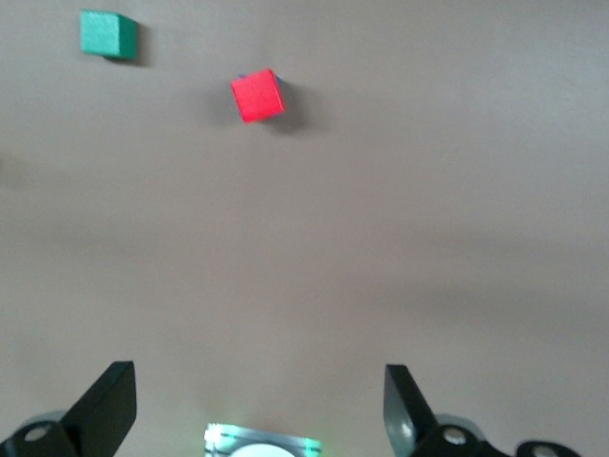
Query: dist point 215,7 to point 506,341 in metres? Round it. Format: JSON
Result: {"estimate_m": 0.64}
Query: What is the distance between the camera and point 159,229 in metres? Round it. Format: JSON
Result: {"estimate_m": 0.63}
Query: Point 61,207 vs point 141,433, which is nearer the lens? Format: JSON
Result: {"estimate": "point 61,207"}
